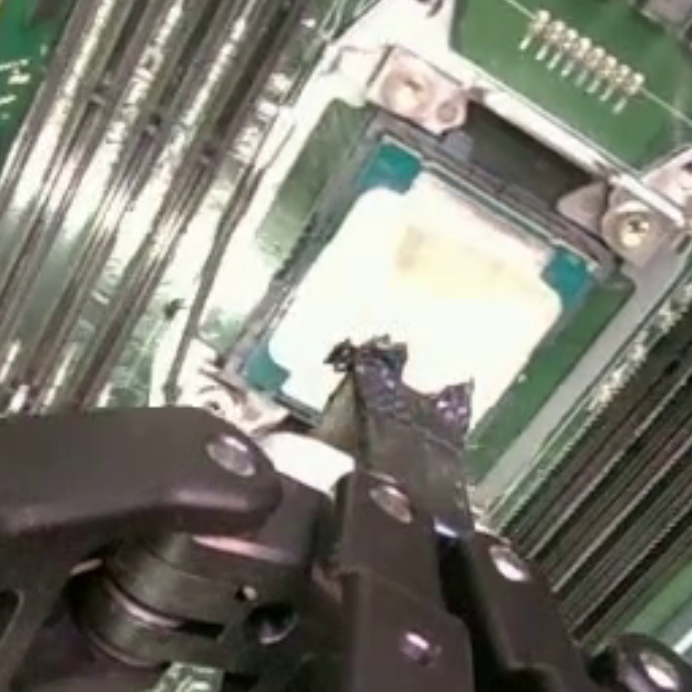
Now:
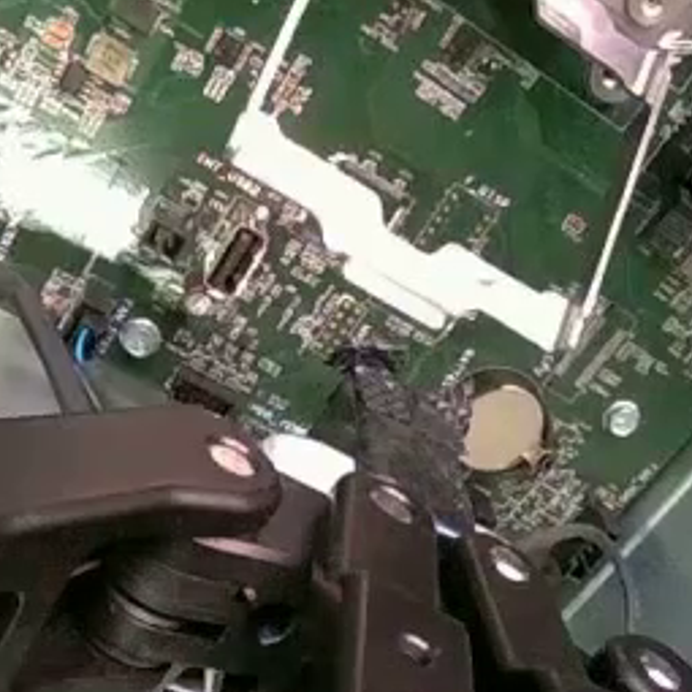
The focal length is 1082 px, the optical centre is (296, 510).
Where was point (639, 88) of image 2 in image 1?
hidden
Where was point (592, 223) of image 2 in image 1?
out of view
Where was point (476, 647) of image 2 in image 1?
on the gripper
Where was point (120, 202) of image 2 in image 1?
hidden
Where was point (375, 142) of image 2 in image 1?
hidden
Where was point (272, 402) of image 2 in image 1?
out of view
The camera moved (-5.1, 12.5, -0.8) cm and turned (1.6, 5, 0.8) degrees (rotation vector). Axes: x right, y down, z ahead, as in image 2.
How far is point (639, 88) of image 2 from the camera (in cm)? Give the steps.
Match in image 1: hidden, so can't triangulate
Depth by eye: about 24.3 cm
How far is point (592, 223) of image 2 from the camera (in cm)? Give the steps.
Match in image 1: out of view, so can't triangulate
Depth by eye: about 26.9 cm
